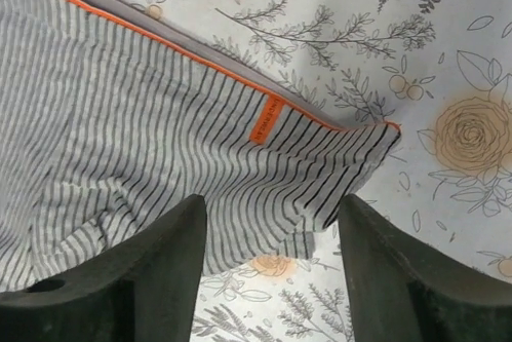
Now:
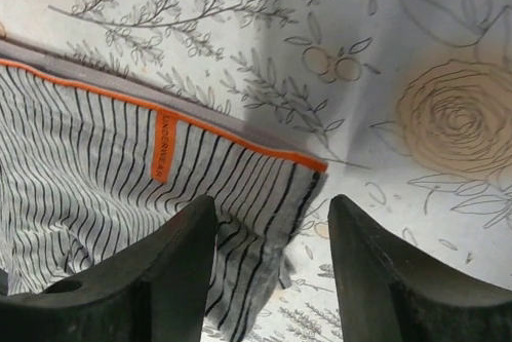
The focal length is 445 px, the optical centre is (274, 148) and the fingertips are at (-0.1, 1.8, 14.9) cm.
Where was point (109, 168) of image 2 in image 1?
[211, 128]
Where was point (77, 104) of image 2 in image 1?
[203, 78]
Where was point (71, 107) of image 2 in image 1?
[195, 79]
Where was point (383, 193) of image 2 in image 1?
[409, 181]
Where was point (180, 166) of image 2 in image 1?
[277, 134]
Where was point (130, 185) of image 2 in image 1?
[230, 141]
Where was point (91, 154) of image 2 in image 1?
[198, 116]
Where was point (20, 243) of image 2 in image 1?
[48, 196]
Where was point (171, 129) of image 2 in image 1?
[277, 109]
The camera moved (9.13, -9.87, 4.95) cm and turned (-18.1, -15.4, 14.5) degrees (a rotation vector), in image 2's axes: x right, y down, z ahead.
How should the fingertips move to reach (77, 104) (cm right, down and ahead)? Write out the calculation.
In image 1: (203, 78)
Lens distortion: small
Corrected for the turn = (203, 78) rotated by (18.1, 15.4, -14.5) degrees = (286, -69)
Parallax in x = 286 - 77 = 209 px
Pixels from centre = 286 - 274 = 12 px
Depth = (focal length * move right - pixels from centre * move ahead) / parallax = (445 * 9.13 - 12 * 4.95) / 209 = (4062.85 - 59.4) / 209 = 4003.45 / 209 = 19.2 cm
Right of the camera = (x - centre x) * depth / focal length = (77 - 274) * 19.2 / 445 = -8.5 cm
Down from the camera = (y - centre y) * depth / focal length = (104 - 148) * 19.2 / 445 = -1.9 cm
Offset = (right, down, depth) - fingertips = (-8.5, -1.9, 19.2) - (-0.1, 1.8, 14.9) = (-8.4, -3.7, 4.3) cm
Would the fingertips close on that exact spot? no
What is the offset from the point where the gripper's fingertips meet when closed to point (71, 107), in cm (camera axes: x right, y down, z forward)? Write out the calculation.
In image 1: (195, 79)
Lens distortion: small
Corrected for the turn = (195, 79) rotated by (18.1, 15.4, -14.5) degrees = (278, -65)
Parallax in x = 278 - 71 = 207 px
Pixels from centre = 278 - 274 = 4 px
Depth = (focal length * move right - pixels from centre * move ahead) / parallax = (445 * 9.13 - 4 * 4.95) / 207 = (4062.85 - 19.8) / 207 = 4043.05 / 207 = 19.5 cm
Right of the camera = (x - centre x) * depth / focal length = (71 - 274) * 19.5 / 445 = -8.9 cm
Down from the camera = (y - centre y) * depth / focal length = (107 - 148) * 19.5 / 445 = -1.8 cm
Offset = (right, down, depth) - fingertips = (-8.9, -1.8, 19.5) - (-0.1, 1.8, 14.9) = (-8.8, -3.6, 4.6) cm
Would the fingertips close on that exact spot? no
